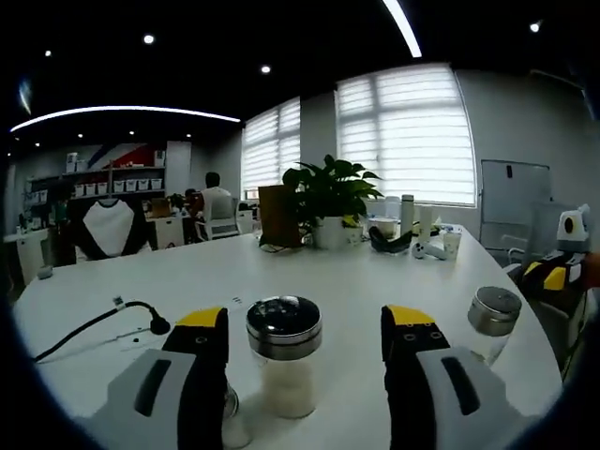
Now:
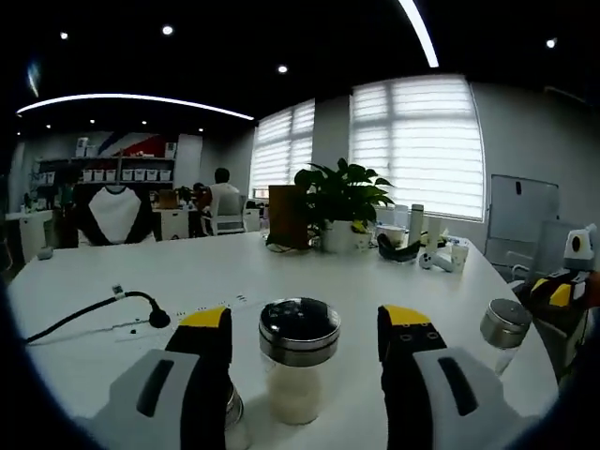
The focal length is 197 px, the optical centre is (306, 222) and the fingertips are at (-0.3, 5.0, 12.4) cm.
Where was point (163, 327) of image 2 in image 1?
[164, 333]
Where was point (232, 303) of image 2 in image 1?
[227, 305]
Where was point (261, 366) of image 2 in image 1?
[253, 363]
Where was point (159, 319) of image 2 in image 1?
[160, 326]
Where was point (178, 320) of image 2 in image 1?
[175, 322]
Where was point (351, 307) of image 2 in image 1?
[344, 302]
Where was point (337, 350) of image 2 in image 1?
[322, 343]
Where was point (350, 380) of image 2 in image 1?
[345, 373]
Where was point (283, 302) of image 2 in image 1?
[269, 300]
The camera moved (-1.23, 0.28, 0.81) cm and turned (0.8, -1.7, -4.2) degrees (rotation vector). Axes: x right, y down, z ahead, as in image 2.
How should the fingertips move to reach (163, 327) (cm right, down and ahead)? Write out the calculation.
Match in image 1: (164, 333)
Lens distortion: too large to triangulate
Estimated depth ≈ 20.4 cm
Right of the camera ≈ -21.4 cm
Down from the camera ≈ 15.8 cm
From the fingertips = (right, down, depth) - fingertips = (-21.4, 15.8, 20.4) - (-0.3, 5.0, 12.4) = (-21.1, 10.8, 8.0) cm
Would the fingertips close on that exact spot? no
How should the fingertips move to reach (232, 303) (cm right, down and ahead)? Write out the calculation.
Match in image 1: (227, 305)
Lens distortion: too large to triangulate
Estimated depth ≈ 32.5 cm
Right of the camera ≈ -13.9 cm
Down from the camera ≈ 15.1 cm
From the fingertips = (right, down, depth) - fingertips = (-13.9, 15.1, 32.5) - (-0.3, 5.0, 12.4) = (-13.6, 10.1, 20.1) cm
Would the fingertips close on that exact spot? no
